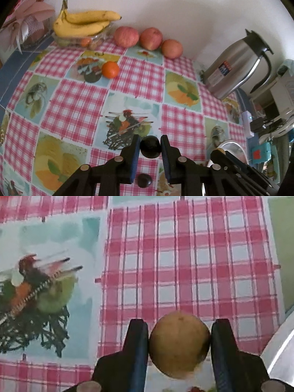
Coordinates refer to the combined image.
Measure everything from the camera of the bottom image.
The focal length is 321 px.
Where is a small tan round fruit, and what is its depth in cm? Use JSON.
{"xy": [179, 343], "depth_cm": 11.4}
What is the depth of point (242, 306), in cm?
20.6
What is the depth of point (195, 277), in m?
0.220
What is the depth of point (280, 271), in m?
0.212
